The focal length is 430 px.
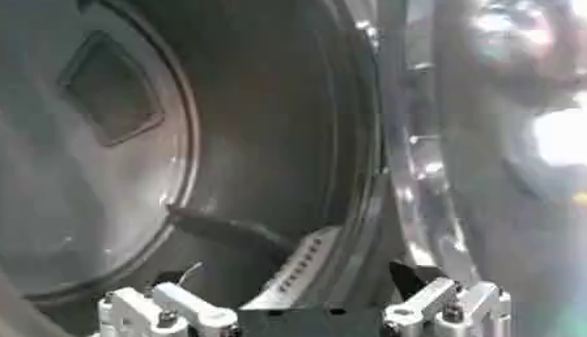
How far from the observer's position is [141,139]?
1276 millimetres

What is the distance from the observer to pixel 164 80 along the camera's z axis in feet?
4.213

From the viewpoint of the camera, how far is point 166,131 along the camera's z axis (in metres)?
1.320

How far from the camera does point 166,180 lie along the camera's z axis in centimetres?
133.9

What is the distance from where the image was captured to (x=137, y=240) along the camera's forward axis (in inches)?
51.12

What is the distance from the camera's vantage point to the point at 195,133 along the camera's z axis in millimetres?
1319

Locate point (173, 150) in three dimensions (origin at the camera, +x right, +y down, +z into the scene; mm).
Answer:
(-377, -55, 1339)

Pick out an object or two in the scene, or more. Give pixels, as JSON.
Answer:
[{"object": "drum", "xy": [85, 123]}]

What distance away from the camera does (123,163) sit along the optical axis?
49.22 inches

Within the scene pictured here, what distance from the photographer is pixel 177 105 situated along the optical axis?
131.5cm
